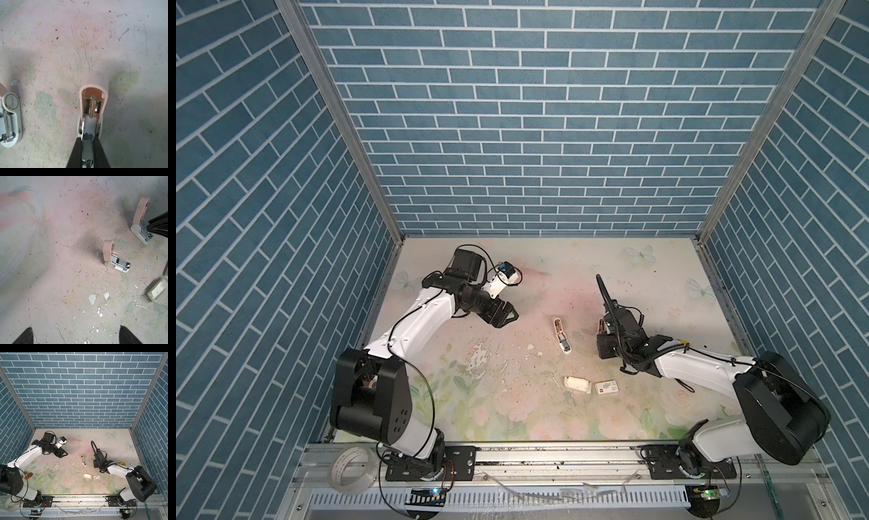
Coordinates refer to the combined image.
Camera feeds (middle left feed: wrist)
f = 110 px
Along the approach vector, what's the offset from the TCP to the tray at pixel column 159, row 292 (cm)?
Close to 16.0 centimeters.
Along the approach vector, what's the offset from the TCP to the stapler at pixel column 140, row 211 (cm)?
Close to 21.4 centimeters.
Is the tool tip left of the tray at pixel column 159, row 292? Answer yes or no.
Yes
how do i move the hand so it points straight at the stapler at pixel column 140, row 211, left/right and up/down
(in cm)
Just 14.9 centimeters to the right and 8.1 centimeters up.
